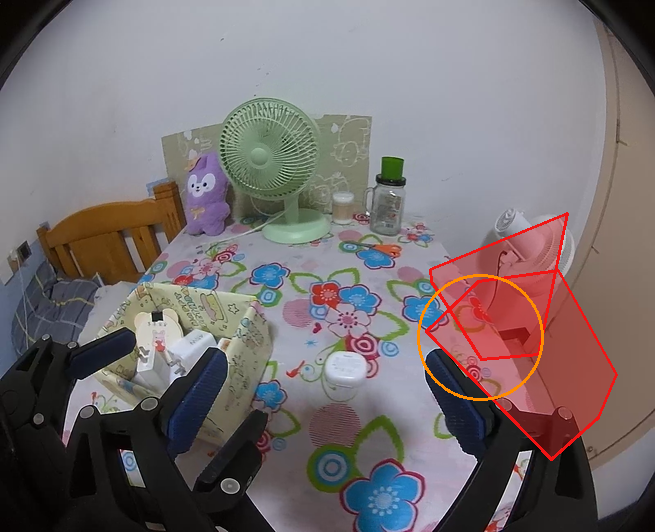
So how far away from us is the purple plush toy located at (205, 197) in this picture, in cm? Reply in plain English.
About 56.5 cm from the camera.

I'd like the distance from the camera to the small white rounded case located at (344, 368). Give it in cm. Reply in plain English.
Depth: 28.9 cm.

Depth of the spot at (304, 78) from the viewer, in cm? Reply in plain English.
Close to 47.9 cm.

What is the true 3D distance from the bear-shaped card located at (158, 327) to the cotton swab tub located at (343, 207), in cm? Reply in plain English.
50.0 cm or so.

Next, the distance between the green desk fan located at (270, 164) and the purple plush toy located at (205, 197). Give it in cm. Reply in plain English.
About 25.0 cm, straight-line.

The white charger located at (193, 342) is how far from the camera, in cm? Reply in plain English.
28.6 cm or so.

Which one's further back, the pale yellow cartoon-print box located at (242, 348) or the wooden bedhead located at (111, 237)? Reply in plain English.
It would be the wooden bedhead.

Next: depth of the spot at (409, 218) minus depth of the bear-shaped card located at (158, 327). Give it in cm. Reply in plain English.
39.5 cm farther.

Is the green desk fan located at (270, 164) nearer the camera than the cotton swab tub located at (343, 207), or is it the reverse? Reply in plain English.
The nearer one is the green desk fan.

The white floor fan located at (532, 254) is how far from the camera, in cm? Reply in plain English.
It's 56.4 cm away.

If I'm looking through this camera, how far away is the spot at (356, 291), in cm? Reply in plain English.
About 43.3 cm from the camera.

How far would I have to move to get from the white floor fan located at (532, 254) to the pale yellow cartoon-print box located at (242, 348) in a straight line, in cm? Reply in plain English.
Best guess: 79.1 cm.

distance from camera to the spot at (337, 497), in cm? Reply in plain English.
It's roughly 18.0 cm from the lens.

